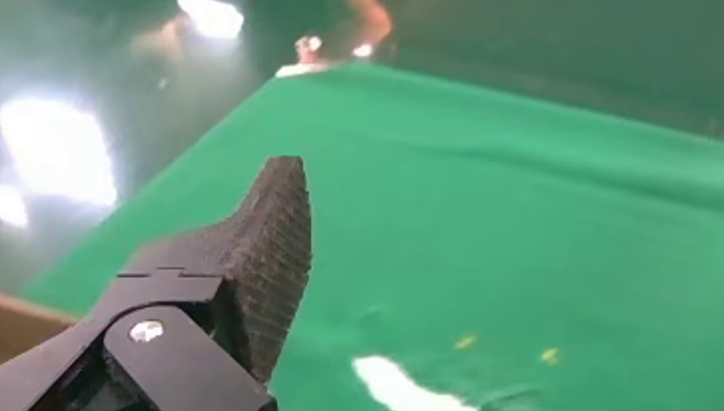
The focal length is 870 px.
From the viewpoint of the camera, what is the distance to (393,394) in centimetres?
63.0

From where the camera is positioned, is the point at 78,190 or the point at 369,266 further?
the point at 78,190

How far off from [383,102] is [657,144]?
28.8 cm

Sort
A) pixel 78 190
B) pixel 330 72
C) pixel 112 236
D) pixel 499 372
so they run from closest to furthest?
pixel 499 372
pixel 112 236
pixel 330 72
pixel 78 190

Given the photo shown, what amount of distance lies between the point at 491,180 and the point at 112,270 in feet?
1.080

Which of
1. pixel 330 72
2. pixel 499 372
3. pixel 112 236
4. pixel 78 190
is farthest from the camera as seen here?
pixel 78 190

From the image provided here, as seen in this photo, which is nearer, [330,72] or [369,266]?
[369,266]

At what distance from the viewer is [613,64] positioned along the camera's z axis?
2343 millimetres

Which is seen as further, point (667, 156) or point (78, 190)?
point (78, 190)

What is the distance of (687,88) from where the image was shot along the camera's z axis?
221.9cm

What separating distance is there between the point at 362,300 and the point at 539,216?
0.181 metres

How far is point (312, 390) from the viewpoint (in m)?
0.639

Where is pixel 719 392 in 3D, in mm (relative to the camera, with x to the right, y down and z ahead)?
(259, 137, 605)

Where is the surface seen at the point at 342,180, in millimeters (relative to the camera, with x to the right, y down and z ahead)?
(-14, -24, 823)

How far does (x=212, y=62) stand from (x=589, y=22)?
1104 mm

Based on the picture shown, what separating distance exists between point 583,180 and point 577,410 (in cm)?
26.4

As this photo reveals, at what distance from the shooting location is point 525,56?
7.902 ft

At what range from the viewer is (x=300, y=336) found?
679 millimetres

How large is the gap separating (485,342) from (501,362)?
0.022m

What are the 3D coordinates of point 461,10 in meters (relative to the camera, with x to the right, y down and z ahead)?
(0.312, -0.602, 2.648)

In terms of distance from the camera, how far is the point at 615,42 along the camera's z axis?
2.436 m

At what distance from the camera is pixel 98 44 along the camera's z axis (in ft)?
8.617

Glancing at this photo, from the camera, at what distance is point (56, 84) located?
2468mm
